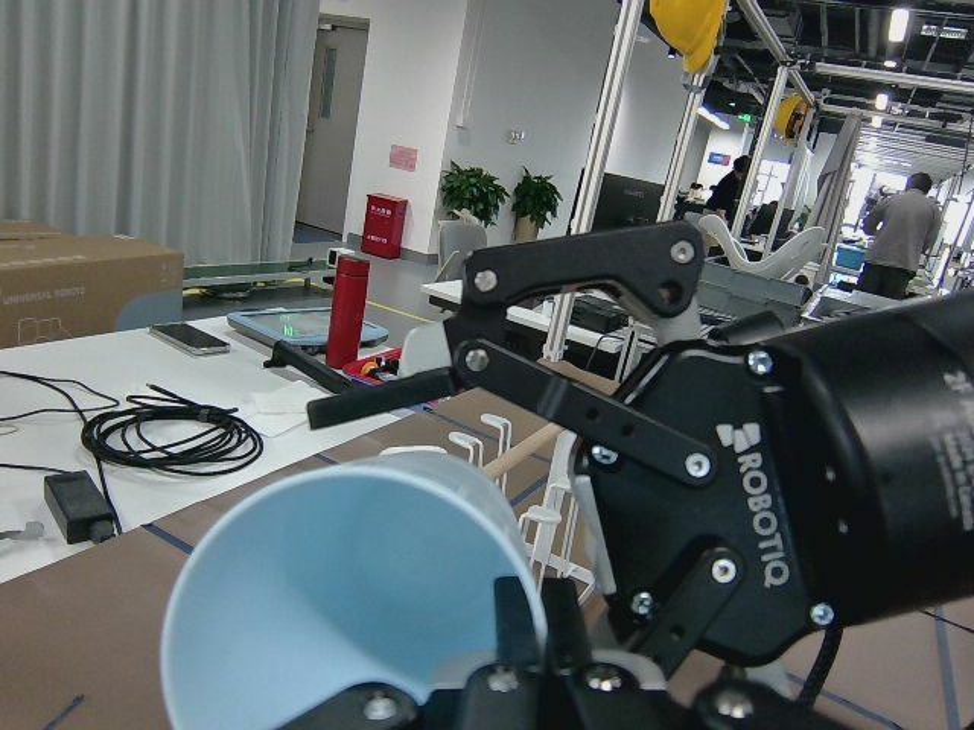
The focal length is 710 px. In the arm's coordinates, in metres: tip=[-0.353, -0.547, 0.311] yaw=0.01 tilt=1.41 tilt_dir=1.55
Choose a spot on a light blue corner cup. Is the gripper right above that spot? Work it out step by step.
Light blue corner cup: at (346, 577)
Where the gripper would land: below the picture
Offset right in the picture ≈ -0.052 m
Offset up in the picture ≈ 0.042 m
Picture right, in the arm's axes = (cos(yaw), sin(yaw)) = (cos(0.01), sin(0.01)) = (1.000, 0.010)
Picture up, in the arm's axes = (-sin(yaw), cos(yaw)) = (-0.010, 1.000)
Move = offset right × picture right + offset up × picture up = -0.052 × (1.000, 0.010) + 0.042 × (-0.010, 1.000) = (-0.052, 0.041) m
Target = tip + move = (-0.353, -0.547) + (-0.052, 0.041) = (-0.405, -0.506) m
Distance to move = √((-0.052)² + 0.041²) = 0.066 m
Lined up (within 0.02 m)? 0.066 ≥ 0.02, so no
